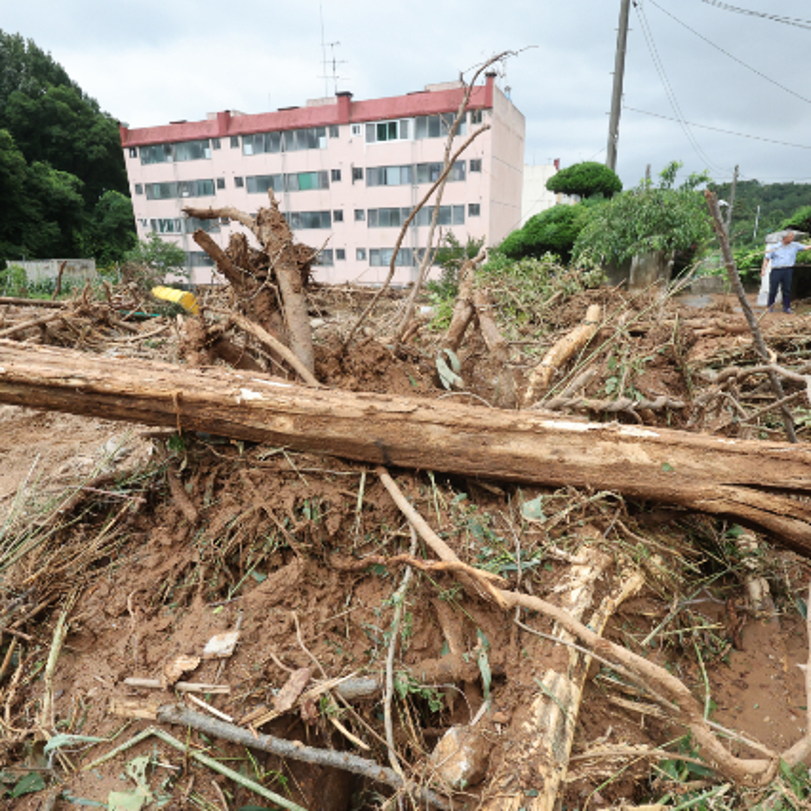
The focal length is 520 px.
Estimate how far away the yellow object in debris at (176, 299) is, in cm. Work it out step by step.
Edge pixels: (152, 288), (199, 310)
True size ≈ 25.5 cm
Apparent size = √((199 − 152)² + (310 − 288)²) = 52 px
Depth = focal length × true size ÷ apparent size = 520 × 25.5 ÷ 52 = 255.0 cm
